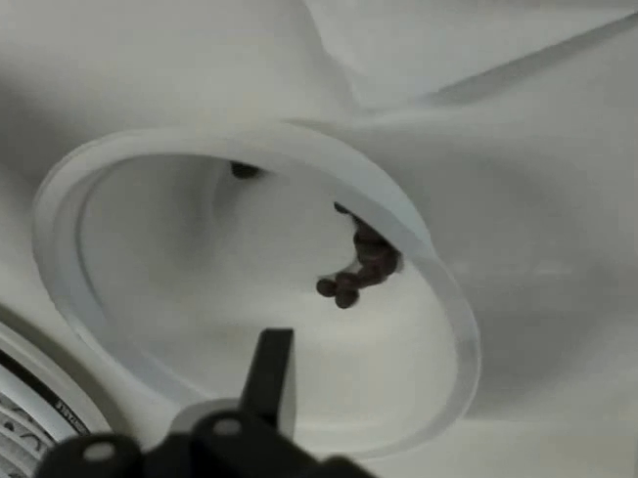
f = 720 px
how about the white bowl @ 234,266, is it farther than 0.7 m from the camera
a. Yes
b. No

b. No

